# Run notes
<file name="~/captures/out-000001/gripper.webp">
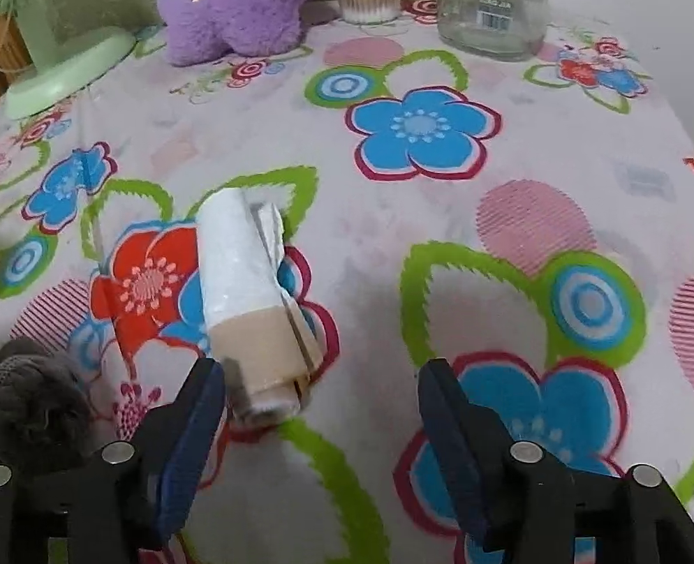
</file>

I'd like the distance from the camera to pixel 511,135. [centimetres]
~20.6 cm.
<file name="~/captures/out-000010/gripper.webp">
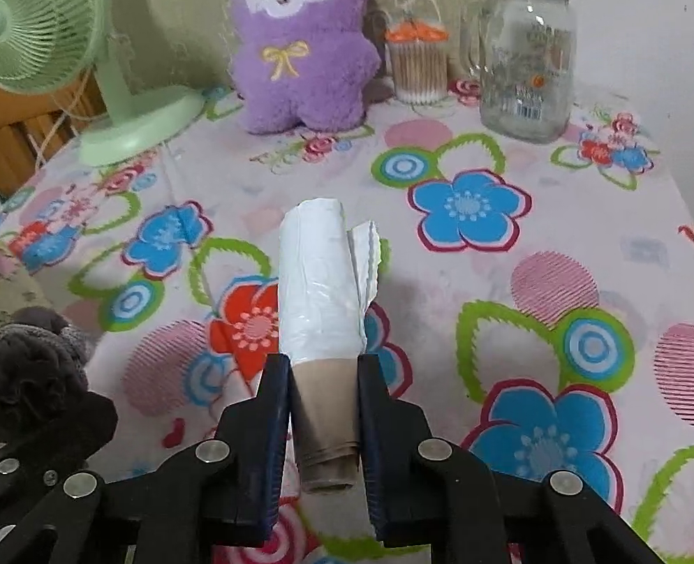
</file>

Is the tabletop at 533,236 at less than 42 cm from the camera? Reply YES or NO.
YES.
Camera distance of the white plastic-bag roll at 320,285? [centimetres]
~13.3 cm.
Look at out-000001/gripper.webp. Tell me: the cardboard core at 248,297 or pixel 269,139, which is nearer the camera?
The cardboard core at 248,297.
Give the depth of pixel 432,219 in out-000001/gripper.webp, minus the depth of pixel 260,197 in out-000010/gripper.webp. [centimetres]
-14.3 cm.
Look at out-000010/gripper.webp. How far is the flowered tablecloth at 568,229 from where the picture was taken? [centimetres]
~25.2 cm.
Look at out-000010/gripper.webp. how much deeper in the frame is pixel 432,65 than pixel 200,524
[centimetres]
~30.3 cm.
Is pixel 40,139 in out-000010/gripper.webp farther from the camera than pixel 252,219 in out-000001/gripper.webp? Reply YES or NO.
YES.
